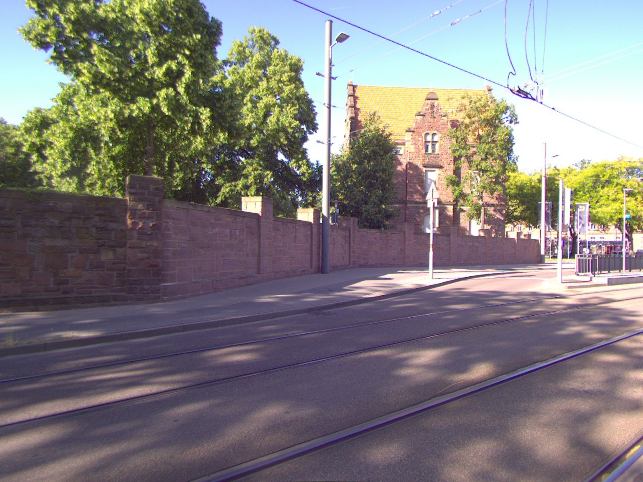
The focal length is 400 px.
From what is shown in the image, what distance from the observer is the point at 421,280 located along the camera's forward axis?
15109 mm

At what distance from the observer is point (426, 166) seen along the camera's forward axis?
43360 millimetres

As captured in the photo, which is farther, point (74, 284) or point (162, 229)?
point (162, 229)

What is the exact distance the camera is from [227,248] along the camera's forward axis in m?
11.5

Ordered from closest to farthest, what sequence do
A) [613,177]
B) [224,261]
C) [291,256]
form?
[224,261] → [291,256] → [613,177]

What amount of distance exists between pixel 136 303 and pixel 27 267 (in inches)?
83.2

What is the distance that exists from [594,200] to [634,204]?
3965mm

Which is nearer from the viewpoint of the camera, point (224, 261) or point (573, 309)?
point (573, 309)

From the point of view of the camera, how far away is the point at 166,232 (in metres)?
9.37

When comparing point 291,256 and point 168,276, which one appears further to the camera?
point 291,256

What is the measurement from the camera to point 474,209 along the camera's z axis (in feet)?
132

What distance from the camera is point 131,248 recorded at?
8.88 m

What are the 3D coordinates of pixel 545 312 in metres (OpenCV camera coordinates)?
(5.20, 1.59, 9.08)

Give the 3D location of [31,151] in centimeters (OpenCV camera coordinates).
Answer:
(-1243, -368, 1723)

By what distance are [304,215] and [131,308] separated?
9.44 metres

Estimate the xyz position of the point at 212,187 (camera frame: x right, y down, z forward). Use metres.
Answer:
(-9.72, -4.60, 35.49)

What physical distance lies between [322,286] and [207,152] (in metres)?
30.1

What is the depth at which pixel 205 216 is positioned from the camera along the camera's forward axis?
10.6m

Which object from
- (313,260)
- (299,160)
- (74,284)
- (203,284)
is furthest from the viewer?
(299,160)

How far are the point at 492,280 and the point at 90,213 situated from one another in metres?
14.5

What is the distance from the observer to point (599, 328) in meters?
7.19

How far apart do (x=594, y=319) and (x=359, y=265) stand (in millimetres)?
13554

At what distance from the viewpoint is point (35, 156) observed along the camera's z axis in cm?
1729
